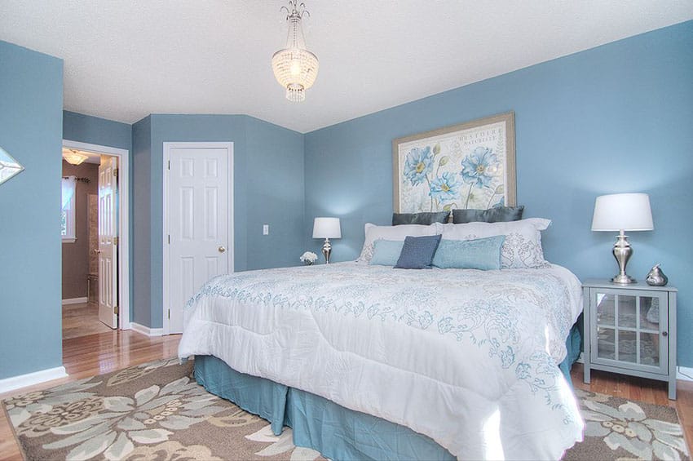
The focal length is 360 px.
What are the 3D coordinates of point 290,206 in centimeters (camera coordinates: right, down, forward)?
(-76, -33, 485)

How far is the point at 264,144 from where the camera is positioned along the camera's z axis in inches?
178

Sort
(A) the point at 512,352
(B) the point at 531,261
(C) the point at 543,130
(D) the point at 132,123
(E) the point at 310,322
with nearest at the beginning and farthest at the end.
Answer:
(A) the point at 512,352
(E) the point at 310,322
(B) the point at 531,261
(C) the point at 543,130
(D) the point at 132,123

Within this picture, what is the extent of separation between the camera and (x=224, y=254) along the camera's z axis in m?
4.22

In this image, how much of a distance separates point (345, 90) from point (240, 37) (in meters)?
1.26

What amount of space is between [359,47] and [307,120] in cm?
186

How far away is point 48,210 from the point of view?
9.21 ft

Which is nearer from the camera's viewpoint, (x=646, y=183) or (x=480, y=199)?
(x=646, y=183)

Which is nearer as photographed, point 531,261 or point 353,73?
point 531,261

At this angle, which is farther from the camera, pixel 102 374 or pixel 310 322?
pixel 102 374

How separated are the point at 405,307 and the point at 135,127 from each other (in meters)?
4.41

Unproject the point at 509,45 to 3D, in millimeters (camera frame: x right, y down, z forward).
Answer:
(1254, -1427, 2758)

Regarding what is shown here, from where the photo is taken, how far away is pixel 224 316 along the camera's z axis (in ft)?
7.15

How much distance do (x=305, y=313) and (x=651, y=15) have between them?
9.82 ft

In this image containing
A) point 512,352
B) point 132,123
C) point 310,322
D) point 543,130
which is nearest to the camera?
point 512,352

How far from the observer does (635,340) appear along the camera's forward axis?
2328mm

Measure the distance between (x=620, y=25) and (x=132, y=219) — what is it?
515 centimetres

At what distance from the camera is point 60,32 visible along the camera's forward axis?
2529mm

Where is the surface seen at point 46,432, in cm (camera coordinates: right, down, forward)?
(-162, 109, 193)

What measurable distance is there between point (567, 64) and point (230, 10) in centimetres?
263

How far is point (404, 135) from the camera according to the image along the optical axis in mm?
3971

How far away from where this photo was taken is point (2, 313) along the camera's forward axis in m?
2.57

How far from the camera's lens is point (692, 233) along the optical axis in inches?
96.4
